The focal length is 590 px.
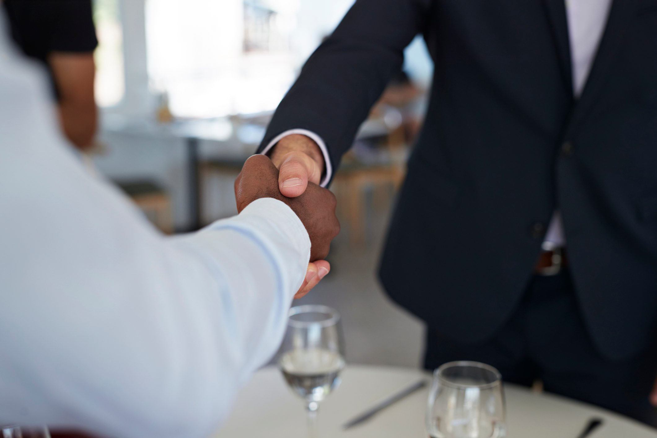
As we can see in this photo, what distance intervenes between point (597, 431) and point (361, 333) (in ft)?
7.55

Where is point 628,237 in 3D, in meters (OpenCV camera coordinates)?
(0.52, 0.03, 1.02)

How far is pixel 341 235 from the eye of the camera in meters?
4.89

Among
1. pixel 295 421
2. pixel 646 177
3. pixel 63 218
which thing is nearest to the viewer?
pixel 63 218

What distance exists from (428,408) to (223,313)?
0.37 m

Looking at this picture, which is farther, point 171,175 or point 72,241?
point 171,175

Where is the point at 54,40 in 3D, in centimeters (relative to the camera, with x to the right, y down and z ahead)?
(-69, -45, 148)

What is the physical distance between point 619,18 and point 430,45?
1.13 feet

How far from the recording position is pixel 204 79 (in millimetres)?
5211

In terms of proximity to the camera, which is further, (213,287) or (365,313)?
(365,313)

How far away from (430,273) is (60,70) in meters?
1.11

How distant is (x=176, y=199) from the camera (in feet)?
16.4

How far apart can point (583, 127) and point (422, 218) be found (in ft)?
1.13

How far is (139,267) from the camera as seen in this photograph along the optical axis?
0.29 m

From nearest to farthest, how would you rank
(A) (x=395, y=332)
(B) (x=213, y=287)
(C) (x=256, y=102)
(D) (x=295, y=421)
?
(B) (x=213, y=287)
(D) (x=295, y=421)
(A) (x=395, y=332)
(C) (x=256, y=102)

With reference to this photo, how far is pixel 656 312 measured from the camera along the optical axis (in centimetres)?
107

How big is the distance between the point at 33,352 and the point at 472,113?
37.1 inches

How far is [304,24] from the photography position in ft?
22.0

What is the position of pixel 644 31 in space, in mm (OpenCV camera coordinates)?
(499, -296, 925)

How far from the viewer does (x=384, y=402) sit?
2.75ft

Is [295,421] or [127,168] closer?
[295,421]

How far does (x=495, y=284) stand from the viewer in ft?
3.60

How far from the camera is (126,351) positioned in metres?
0.29
